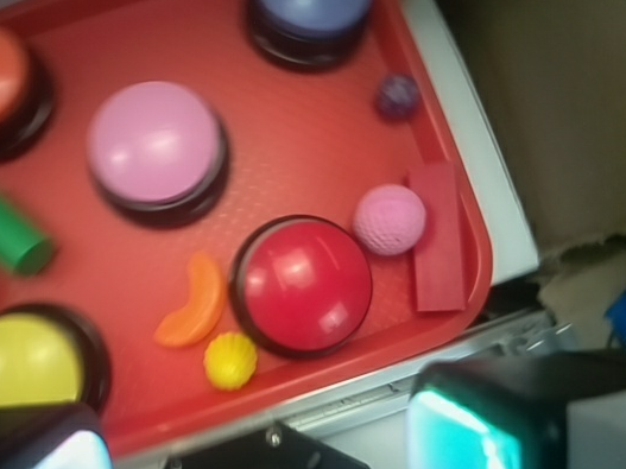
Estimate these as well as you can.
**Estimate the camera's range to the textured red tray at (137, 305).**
244 millimeters

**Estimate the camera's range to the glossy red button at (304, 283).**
213 millimeters

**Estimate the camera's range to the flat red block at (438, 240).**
235 millimeters

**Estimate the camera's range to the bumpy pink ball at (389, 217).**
218 millimeters

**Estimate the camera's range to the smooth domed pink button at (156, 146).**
216 millimeters

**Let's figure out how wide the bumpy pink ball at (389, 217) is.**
41 millimeters

